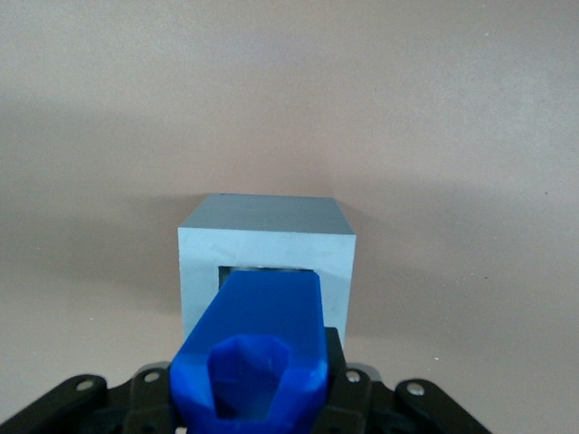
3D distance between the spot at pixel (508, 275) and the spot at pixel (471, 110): 0.136 m
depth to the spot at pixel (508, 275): 0.277 m
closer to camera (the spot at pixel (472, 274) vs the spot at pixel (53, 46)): the spot at pixel (53, 46)
